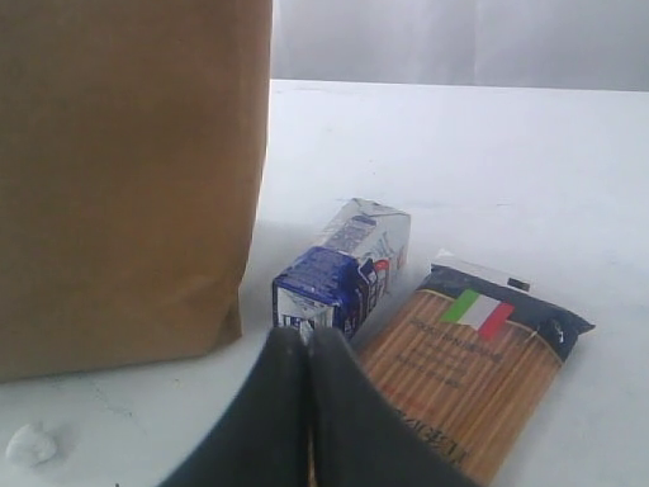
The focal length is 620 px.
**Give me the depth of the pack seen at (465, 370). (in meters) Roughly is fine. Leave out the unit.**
0.32

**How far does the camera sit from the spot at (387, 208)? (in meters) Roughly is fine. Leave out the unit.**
0.40

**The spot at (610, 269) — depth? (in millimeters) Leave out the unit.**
419

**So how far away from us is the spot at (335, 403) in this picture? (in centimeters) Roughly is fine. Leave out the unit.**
9

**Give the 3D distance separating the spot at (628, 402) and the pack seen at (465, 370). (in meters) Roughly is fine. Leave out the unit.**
0.09

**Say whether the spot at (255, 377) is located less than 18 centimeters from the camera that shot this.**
Yes.

